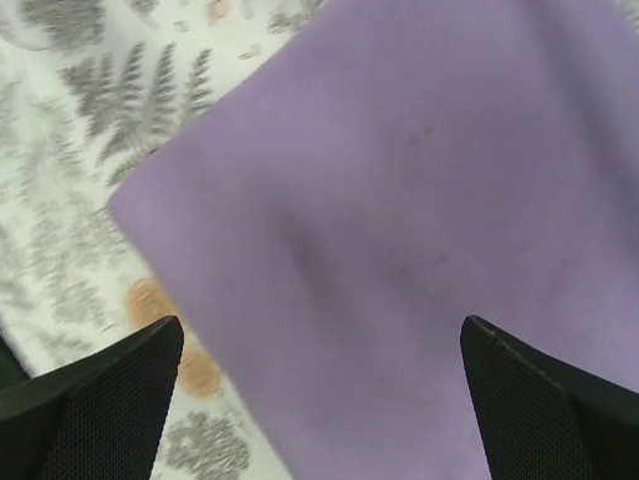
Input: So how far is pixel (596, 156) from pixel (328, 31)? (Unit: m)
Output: 0.112 metres.
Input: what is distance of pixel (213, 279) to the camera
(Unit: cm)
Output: 22.9 centimetres.
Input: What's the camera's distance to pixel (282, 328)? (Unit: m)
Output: 0.220 metres.
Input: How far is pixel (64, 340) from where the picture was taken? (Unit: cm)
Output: 29.9 centimetres.
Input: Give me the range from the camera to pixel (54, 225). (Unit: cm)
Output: 28.4 centimetres.
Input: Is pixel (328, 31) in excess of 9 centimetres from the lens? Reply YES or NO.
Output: YES.
